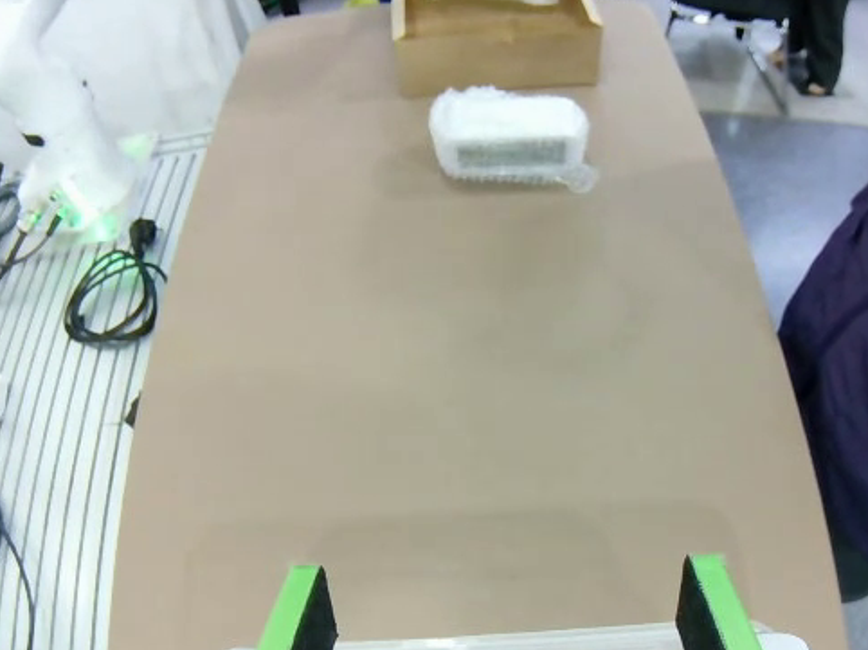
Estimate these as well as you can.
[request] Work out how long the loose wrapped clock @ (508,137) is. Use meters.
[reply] Probably 0.155 m.
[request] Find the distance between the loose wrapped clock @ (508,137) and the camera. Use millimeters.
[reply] The loose wrapped clock @ (508,137) sits about 601 mm away.
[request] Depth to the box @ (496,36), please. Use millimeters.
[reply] Depth: 674 mm.
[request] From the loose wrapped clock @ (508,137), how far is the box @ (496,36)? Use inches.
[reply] I'd say 6.9 in.
